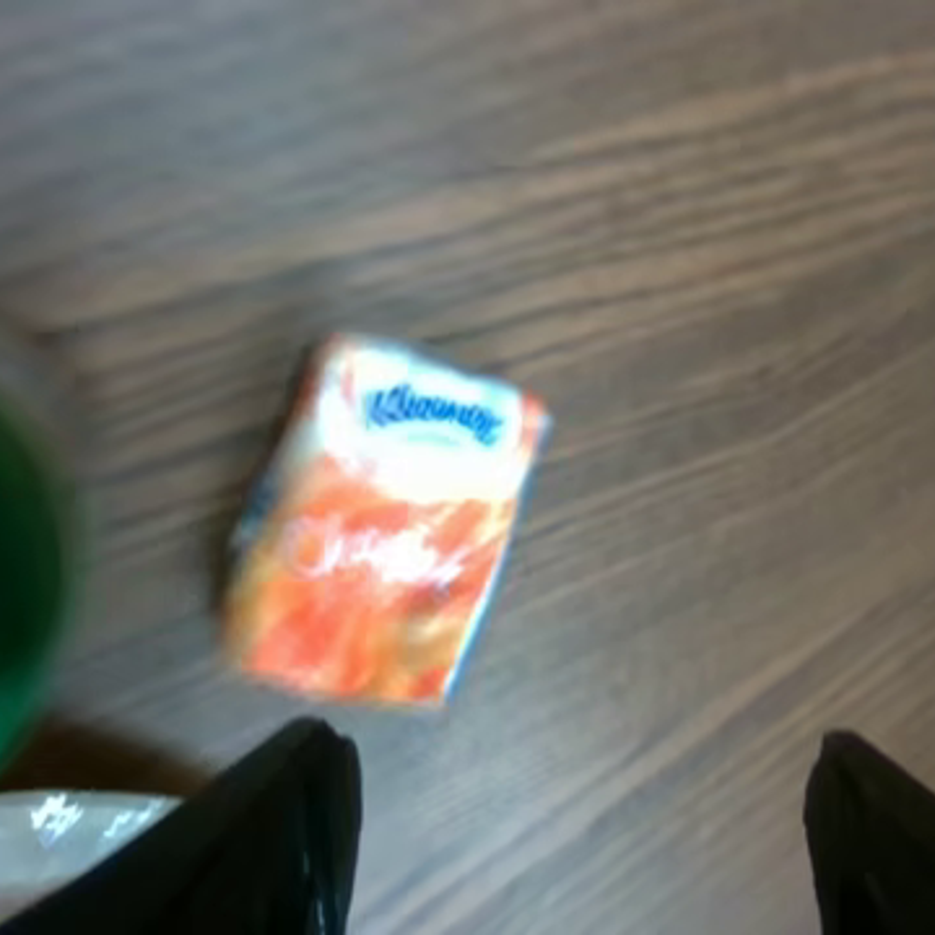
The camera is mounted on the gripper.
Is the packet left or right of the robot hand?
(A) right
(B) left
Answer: (B)
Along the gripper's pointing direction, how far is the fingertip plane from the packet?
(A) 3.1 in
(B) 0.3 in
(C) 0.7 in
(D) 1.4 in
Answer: (A)
